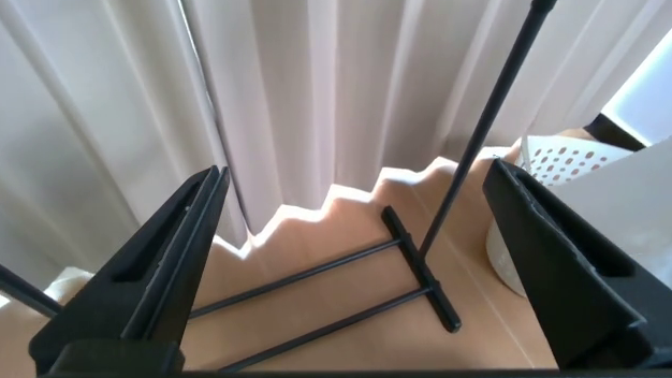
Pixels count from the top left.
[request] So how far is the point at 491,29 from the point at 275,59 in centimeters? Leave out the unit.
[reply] 54.3
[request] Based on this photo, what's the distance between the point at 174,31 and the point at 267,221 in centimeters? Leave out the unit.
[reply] 63.8
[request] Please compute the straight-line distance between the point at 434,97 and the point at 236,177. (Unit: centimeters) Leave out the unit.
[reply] 56.8
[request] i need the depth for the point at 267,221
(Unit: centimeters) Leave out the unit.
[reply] 106.7
